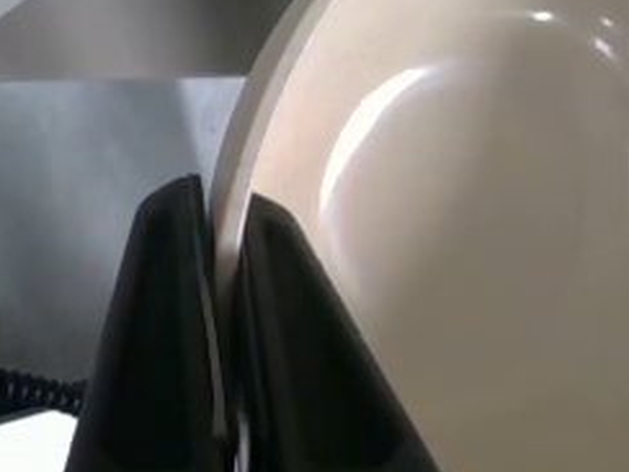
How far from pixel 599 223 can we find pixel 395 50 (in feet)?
0.22

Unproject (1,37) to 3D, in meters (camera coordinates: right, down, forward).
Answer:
(-0.225, -0.144, 0.578)

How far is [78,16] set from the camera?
1.999ft

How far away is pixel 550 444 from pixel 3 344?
2.163ft

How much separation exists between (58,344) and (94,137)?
0.21 metres

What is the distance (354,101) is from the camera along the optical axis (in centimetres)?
16.5

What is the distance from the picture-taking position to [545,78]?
187mm

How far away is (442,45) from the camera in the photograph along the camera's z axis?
172 mm

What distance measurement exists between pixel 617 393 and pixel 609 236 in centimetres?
3.5

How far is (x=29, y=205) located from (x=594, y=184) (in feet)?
2.19

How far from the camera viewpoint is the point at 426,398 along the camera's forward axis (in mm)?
185

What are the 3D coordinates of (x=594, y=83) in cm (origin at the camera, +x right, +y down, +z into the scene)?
(5.7, -3.2, 19.1)

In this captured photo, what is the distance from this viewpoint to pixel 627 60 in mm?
191

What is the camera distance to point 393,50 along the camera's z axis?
163 millimetres

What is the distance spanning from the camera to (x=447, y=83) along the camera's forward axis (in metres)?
0.18

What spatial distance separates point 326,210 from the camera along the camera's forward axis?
0.555 ft

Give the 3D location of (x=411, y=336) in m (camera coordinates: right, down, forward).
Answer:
(0.019, 0.021, 0.183)
